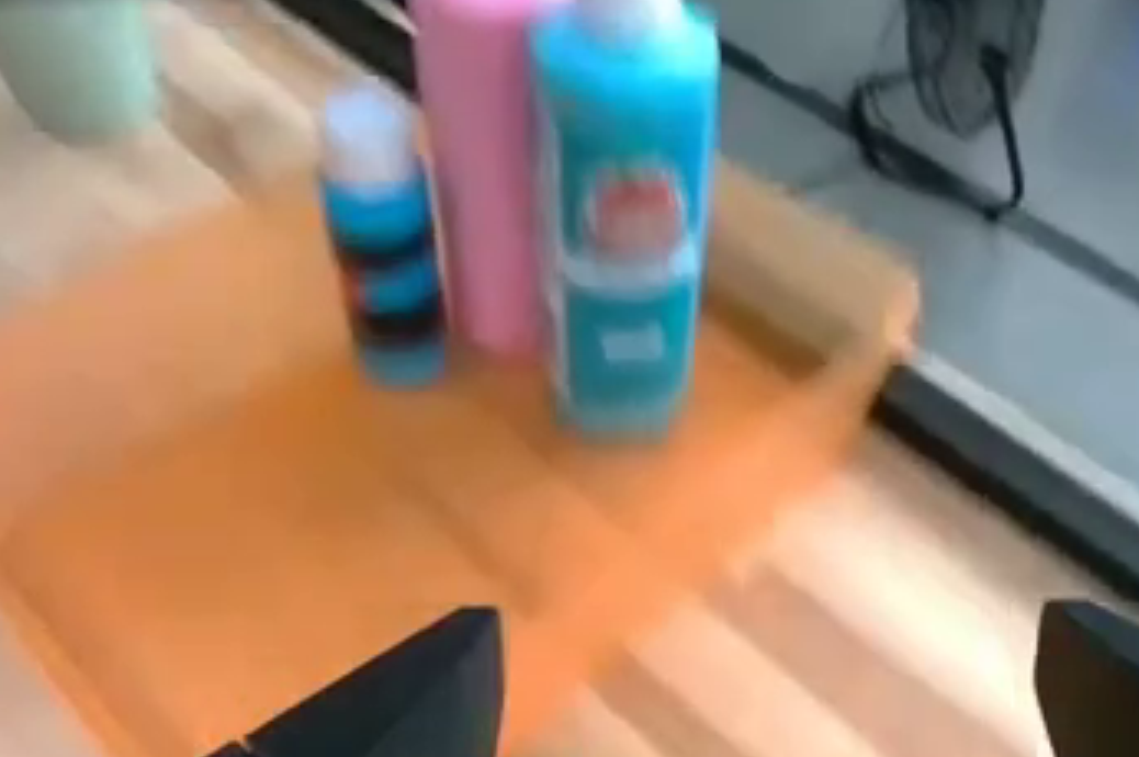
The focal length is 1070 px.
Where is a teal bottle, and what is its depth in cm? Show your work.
Position in the image: (627, 47)
Opposite edges: (541, 169), (712, 159)
Apparent span = √((712 − 541)² + (169 − 159)²) = 171 px
Actual span ≈ 4.6 cm
Depth = focal length × actual span / apparent span = 1070 × 4.6 / 171 = 28.8 cm
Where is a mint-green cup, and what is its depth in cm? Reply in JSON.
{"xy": [57, 27], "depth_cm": 41.9}
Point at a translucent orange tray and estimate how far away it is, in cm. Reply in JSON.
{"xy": [218, 511], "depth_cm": 33.7}
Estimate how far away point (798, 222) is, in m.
0.350
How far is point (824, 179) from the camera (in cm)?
193.2
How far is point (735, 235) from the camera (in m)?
0.375
